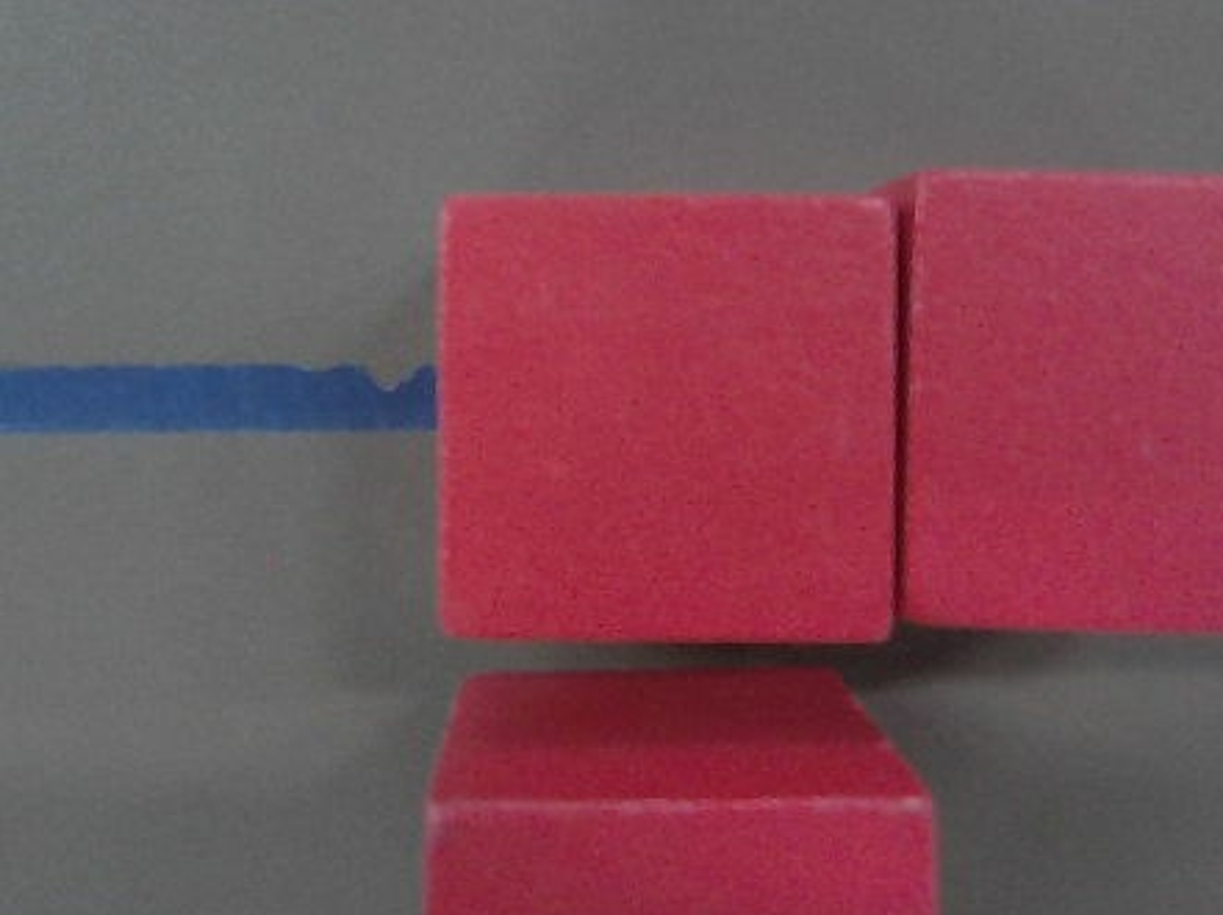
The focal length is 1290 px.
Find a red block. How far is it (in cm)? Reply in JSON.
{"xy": [647, 833], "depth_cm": 13.0}
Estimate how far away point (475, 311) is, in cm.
14.3
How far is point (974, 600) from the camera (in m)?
0.14
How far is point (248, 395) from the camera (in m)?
0.19
